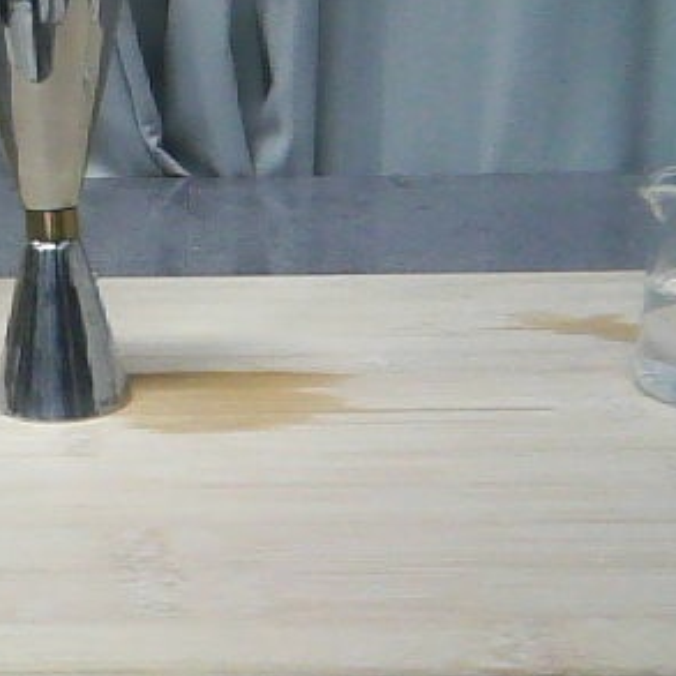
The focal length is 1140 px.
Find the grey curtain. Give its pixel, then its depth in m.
(229, 47), 0.739 m
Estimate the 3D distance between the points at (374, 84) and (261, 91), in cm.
8.1
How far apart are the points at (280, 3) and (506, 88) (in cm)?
15.7
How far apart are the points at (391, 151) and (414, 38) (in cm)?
7.5
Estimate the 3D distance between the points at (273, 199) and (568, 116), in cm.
20.0
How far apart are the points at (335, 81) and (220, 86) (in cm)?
9.4
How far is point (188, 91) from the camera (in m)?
0.732
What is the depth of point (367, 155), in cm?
78.7
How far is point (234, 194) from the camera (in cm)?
76.1
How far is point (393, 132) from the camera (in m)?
0.785
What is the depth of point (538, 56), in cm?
72.7
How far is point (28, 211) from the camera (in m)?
0.310
